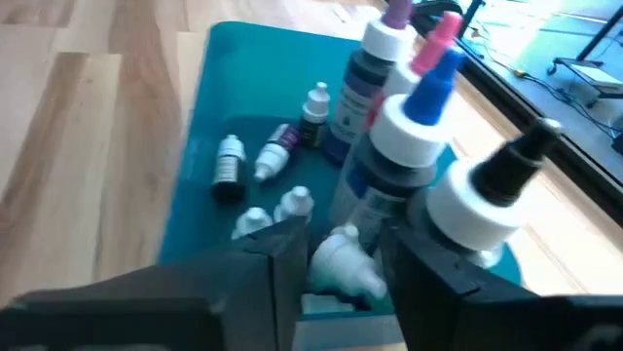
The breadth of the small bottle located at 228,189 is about 1.7 cm.
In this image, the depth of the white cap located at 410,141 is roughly 11.0 cm.
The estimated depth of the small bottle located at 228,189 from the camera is 18.0 cm.
